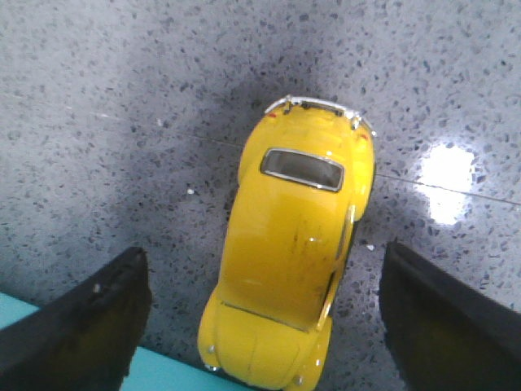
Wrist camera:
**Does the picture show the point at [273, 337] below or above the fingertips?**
Below

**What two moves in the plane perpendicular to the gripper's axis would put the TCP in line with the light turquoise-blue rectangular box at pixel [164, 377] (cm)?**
Left 3.7 cm; down 5.5 cm

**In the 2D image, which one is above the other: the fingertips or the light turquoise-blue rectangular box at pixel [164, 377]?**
The fingertips

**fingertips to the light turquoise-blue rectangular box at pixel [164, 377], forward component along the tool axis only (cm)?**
Approximately 2.3 cm

